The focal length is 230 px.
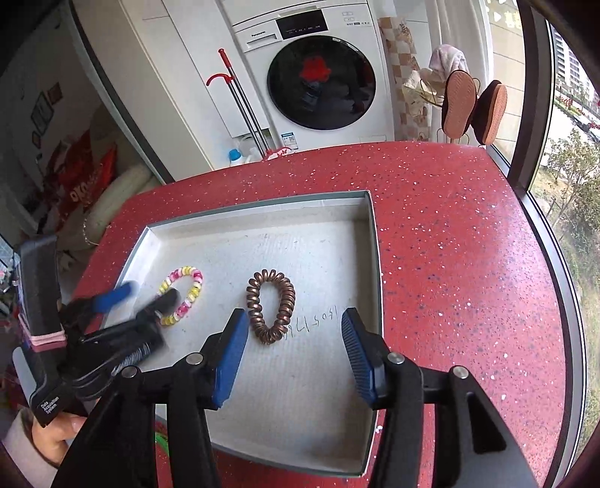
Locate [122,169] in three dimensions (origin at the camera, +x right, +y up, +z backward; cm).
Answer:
(-109.3, 55.5, -109.9)

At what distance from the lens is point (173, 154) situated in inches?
36.37

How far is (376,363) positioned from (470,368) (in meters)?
0.111

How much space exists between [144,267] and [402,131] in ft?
4.088

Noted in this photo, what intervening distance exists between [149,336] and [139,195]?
0.469 metres

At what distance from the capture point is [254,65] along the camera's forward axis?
771 mm

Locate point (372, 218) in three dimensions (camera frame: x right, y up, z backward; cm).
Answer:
(6.1, 2.9, -17.0)

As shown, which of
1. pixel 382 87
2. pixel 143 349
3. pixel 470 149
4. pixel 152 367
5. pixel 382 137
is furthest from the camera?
pixel 382 137

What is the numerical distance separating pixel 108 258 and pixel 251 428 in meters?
0.416

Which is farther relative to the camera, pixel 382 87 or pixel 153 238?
pixel 382 87

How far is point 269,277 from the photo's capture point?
18.9 centimetres

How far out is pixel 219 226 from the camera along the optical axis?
252 mm

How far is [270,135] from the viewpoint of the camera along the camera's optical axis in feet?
3.671

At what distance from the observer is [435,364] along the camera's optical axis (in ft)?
0.413

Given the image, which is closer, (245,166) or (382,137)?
(245,166)

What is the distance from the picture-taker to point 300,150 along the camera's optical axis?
3.792 feet

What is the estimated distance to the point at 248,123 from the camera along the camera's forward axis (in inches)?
33.91
